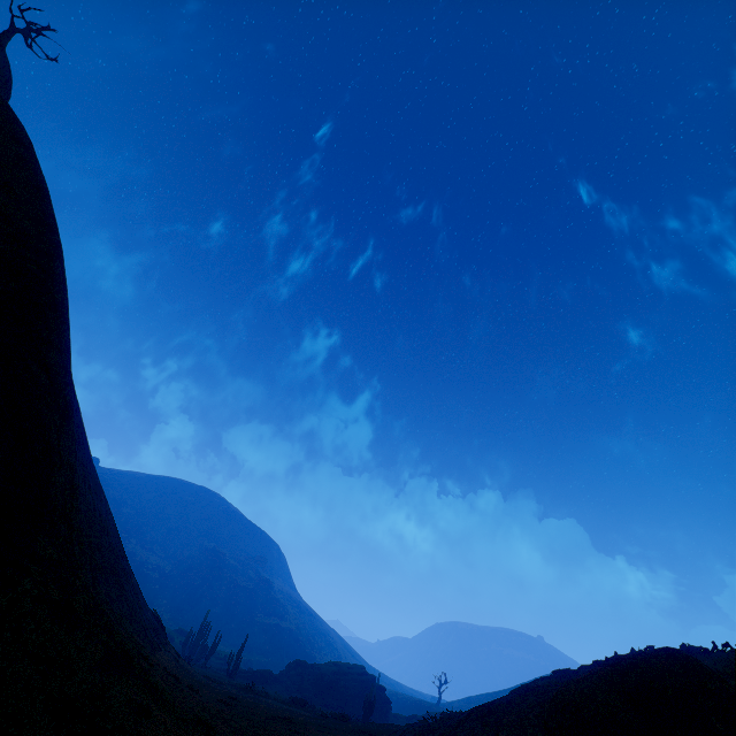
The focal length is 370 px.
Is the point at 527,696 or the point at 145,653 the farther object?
the point at 527,696

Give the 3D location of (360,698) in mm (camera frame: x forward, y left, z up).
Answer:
(45125, 917, -40542)

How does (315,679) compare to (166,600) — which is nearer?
(315,679)

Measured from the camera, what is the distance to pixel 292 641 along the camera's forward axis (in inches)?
3130

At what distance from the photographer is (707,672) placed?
679 cm

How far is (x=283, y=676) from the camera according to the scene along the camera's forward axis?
48750 mm

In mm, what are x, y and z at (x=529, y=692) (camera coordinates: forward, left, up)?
(12922, -5674, -11408)

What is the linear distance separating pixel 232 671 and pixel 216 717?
3779cm

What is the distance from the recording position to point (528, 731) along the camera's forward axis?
991 centimetres

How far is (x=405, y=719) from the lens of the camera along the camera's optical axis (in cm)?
5078

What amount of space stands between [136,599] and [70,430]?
15616 millimetres

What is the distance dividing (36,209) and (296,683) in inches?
2245

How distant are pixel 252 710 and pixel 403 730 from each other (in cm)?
819

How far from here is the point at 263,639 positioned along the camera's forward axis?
75062mm

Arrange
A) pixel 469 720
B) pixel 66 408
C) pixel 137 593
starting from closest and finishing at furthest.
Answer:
1. pixel 66 408
2. pixel 469 720
3. pixel 137 593

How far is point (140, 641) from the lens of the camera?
525 inches

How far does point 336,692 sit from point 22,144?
56.7 meters

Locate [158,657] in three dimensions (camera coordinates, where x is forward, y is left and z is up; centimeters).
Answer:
(1560, 890, -1226)

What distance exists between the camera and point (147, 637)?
1723cm

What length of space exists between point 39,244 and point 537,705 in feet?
64.5

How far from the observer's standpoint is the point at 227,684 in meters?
26.2

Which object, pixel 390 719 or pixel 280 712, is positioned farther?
pixel 390 719

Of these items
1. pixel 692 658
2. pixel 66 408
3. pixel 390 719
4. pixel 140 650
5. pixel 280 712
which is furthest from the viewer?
pixel 390 719
